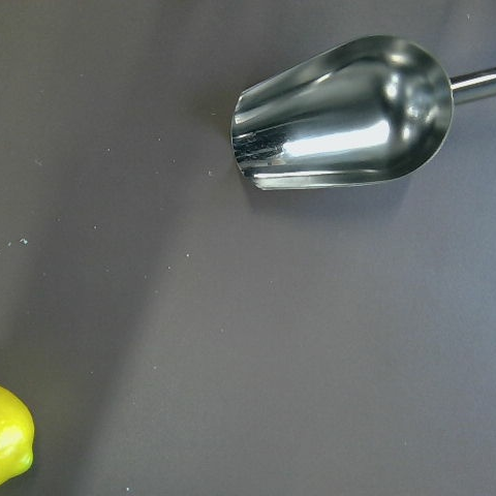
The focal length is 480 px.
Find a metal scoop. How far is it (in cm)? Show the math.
Position in the image: (341, 114)
Edge pixels: (393, 37), (413, 171)
Span in pixels = √((413 − 393)² + (171 − 37)²) = 135 px
Real span ≈ 8.9 cm
Depth = focal length × real span / span in pixels = 480 × 8.9 / 135 = 31.6 cm
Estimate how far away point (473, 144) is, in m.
0.360
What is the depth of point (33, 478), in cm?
35.5
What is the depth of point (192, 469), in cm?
35.9
